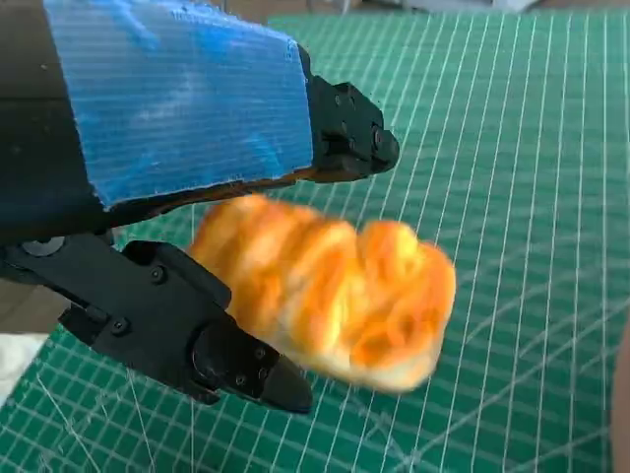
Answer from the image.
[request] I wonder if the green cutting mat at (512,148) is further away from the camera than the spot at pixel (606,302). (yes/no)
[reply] Yes.
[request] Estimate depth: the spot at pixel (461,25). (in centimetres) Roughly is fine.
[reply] It's 26 cm away.
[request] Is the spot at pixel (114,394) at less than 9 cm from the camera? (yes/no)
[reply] No.
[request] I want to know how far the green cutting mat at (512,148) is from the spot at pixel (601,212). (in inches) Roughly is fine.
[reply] About 2 in, straight-line.
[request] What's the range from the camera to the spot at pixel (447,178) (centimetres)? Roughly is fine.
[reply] Roughly 20 cm from the viewpoint.
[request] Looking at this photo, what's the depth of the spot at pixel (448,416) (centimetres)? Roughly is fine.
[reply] Somewhere near 14 cm.
